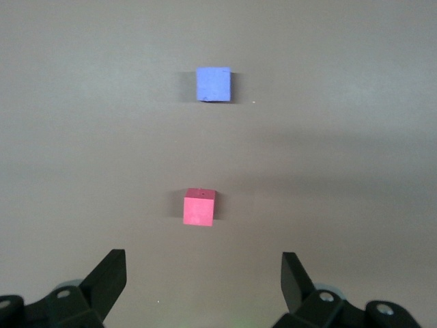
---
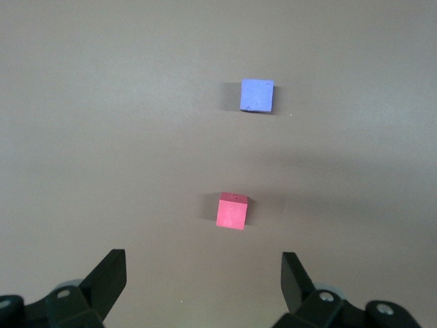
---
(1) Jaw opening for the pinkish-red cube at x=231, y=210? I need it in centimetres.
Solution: 6.2 centimetres
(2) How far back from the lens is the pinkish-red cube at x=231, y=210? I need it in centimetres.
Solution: 56.2 centimetres
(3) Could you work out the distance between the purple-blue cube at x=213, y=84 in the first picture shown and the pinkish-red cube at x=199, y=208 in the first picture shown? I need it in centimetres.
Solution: 24.4 centimetres
